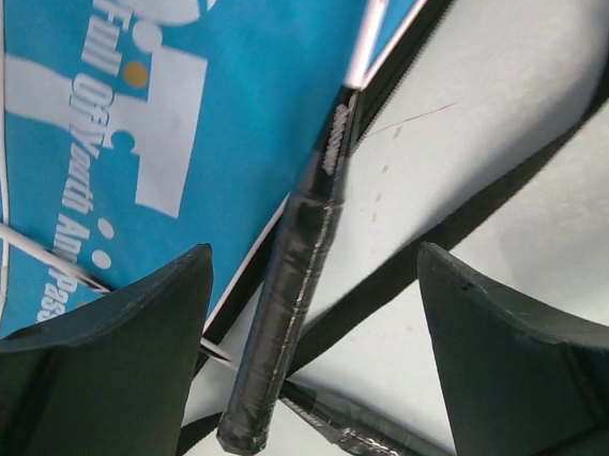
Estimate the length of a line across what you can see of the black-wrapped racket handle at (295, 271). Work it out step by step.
Real span ~ 2.4 cm
Endpoints: (270, 264), (318, 278)
Span in the image = sqrt((318 - 270)**2 + (278 - 264)**2) = 50 px
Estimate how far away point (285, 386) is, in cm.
24.9
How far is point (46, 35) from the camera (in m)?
0.191
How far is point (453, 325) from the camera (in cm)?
11.2
